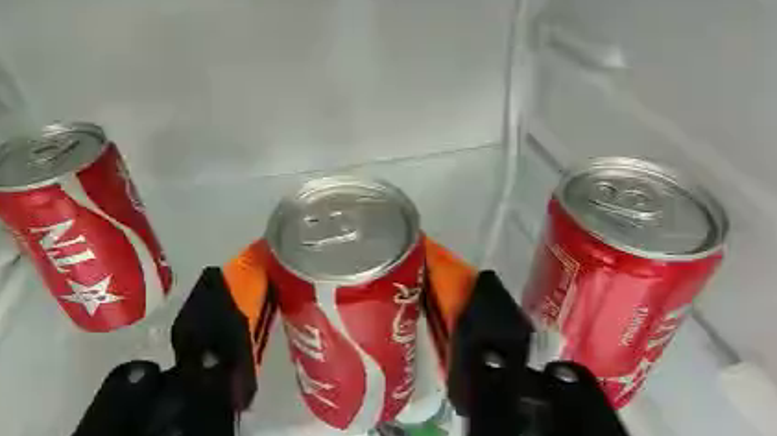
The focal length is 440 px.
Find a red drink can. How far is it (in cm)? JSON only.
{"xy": [344, 237], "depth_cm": 15.2}
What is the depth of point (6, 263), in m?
0.275
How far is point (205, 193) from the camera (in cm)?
37.0
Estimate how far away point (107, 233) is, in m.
0.211
